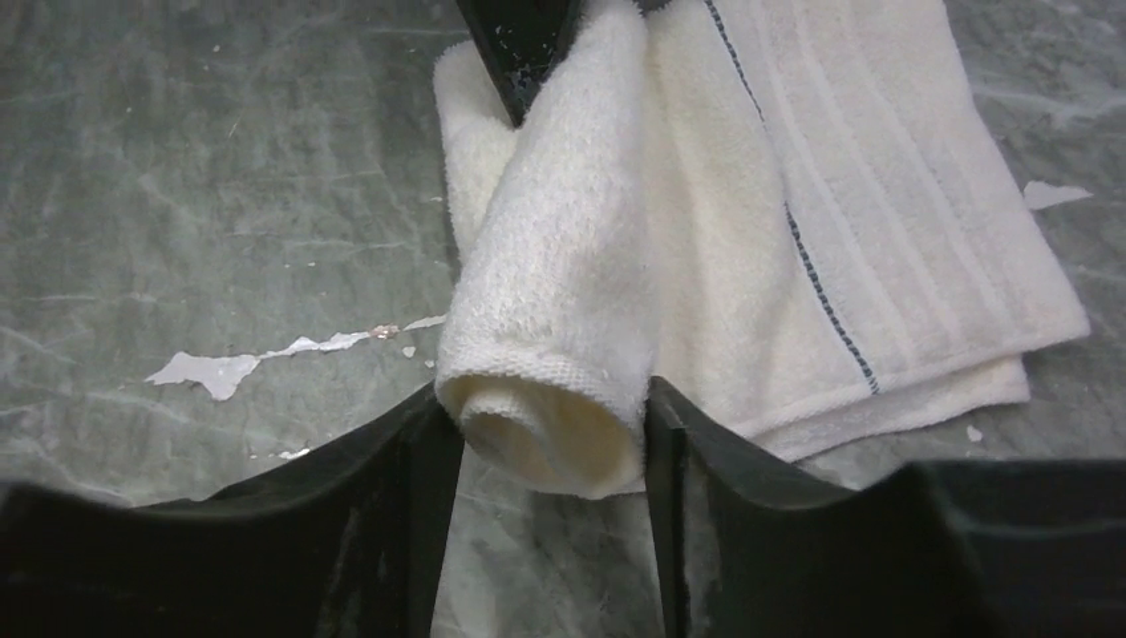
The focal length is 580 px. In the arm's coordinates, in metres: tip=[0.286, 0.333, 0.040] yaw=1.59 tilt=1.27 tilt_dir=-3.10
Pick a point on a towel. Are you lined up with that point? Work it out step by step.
Towel: pixel (744, 225)
Spot straight below the gripper: (551, 388)
Error right in the image ≈ 0.058 m
Error up in the image ≈ 0.056 m
Image right, in the arm's axes = (cos(yaw), sin(yaw)) = (cos(1.59), sin(1.59)) = (-0.019, 1.000)
Image up, in the arm's axes = (-sin(yaw), cos(yaw)) = (-1.000, -0.019)
Move = error right × image right + error up × image up = 0.058 × (-0.019, 1.000) + 0.056 × (-1.000, -0.019) = (-0.057, 0.057) m
New position = tip + move = (0.286, 0.333) + (-0.057, 0.057) = (0.229, 0.390) m
Length of the move = √((-0.057)² + 0.057²) = 0.081 m
Lined up (within 0.02 m)? 0.081 ≥ 0.02, so no
